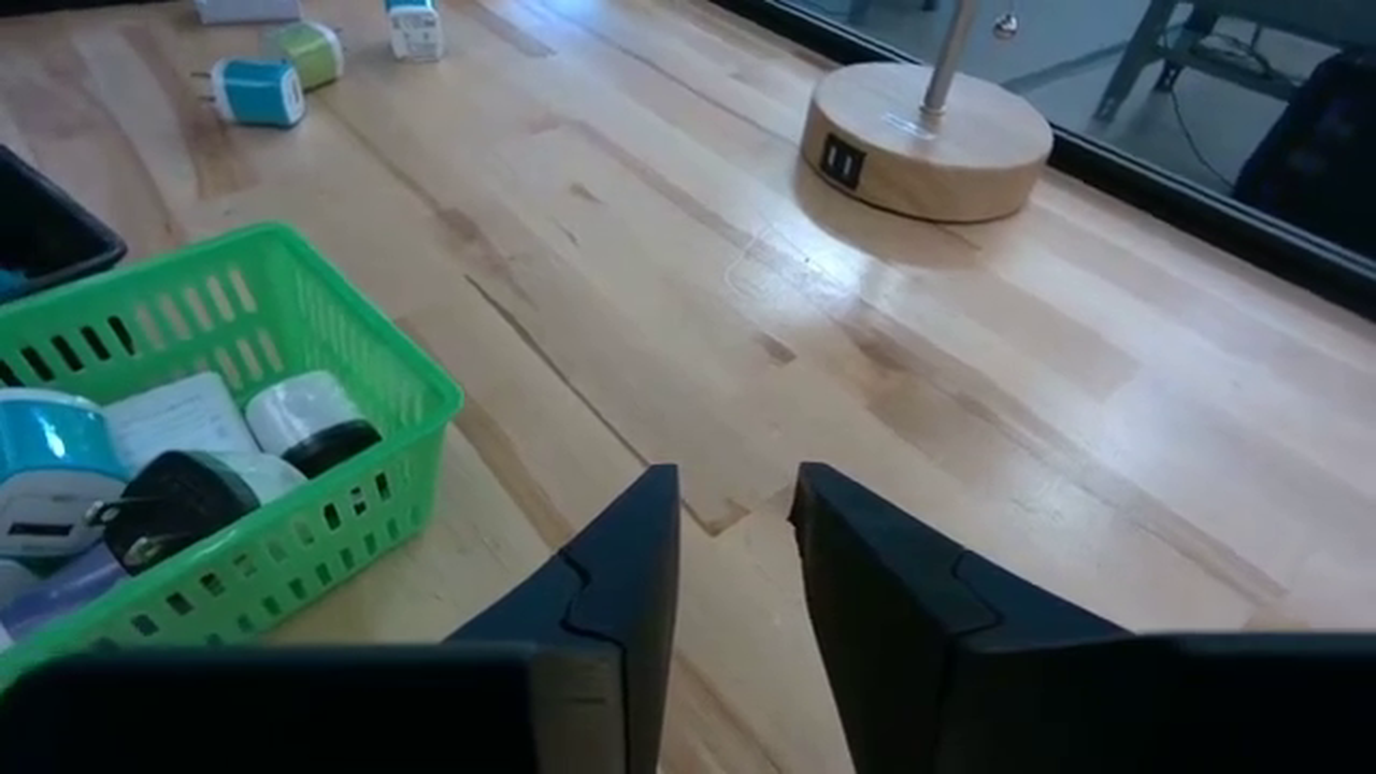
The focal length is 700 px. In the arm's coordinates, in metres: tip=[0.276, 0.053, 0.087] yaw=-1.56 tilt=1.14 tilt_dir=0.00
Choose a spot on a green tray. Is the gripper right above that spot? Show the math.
Green tray: at (241, 308)
Going straight down, the gripper lands at: (708, 734)
Gap right in the image: about -0.157 m
Gap up in the image: about 0.117 m
Image right, in the arm's axes = (cos(yaw), sin(yaw)) = (cos(-1.56), sin(-1.56)) = (0.011, -1.000)
Image up, in the arm's axes = (-sin(yaw), cos(yaw)) = (1.000, 0.011)
Move = gap right * image right + gap up * image up = -0.157 * (0.011, -1.000) + 0.117 * (1.000, 0.011) = (0.115, 0.158) m
Target = tip + move = (0.276, 0.053) + (0.115, 0.158) = (0.391, 0.211) m
Distance to move = sqrt(0.115^2 + 0.158^2) = 0.195 m
Lined up (within 0.02 m)? 0.195 >= 0.02, so no
